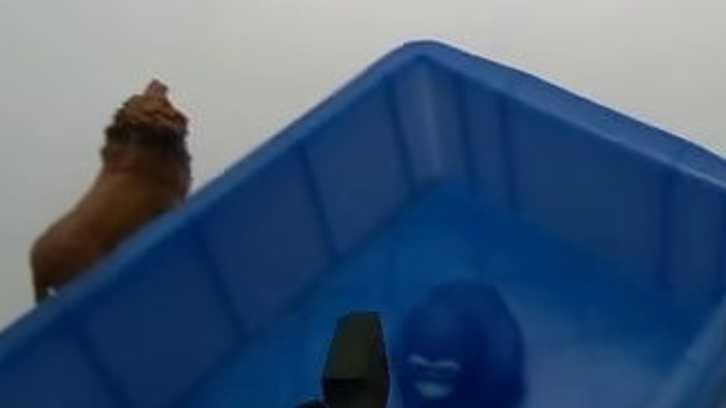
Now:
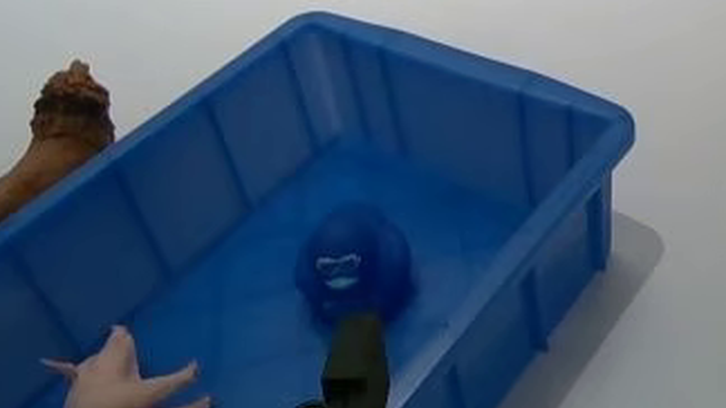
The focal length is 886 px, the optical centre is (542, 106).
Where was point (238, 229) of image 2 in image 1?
[324, 286]
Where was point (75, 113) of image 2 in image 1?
[149, 145]
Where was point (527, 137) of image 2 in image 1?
[671, 216]
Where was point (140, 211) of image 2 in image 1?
[217, 270]
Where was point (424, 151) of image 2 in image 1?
[539, 209]
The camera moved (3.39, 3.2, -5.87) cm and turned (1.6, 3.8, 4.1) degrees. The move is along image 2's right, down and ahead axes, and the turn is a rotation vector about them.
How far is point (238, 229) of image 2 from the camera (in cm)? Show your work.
In image 1: (324, 286)
Lens distortion: small
Without the rotation = (324, 286) rotated by (-1.6, -3.8, -4.1) degrees = (274, 333)
Parallax in y = 333 - 229 = 104 px
Pixels from centre = 333 - 106 = 227 px
Depth = (focal length * move down - pixels from centre * move ahead) / parallax = (886 * 3.2 - 227 * (-5.87)) / 104 = (2835.2 - (-1332.49)) / 104 = 4167.69 / 104 = 40.1 cm
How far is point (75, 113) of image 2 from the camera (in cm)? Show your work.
In image 1: (149, 145)
Lens distortion: small
Without the rotation = (149, 145) rotated by (-1.6, -3.8, -4.1) degrees = (80, 203)
Parallax in y = 203 - 113 = 90 px
Pixels from centre = 203 - 106 = 97 px
Depth = (focal length * move down - pixels from centre * move ahead) / parallax = (886 * 3.2 - 97 * (-5.87)) / 90 = (2835.2 - (-569.39)) / 90 = 3404.59 / 90 = 37.8 cm
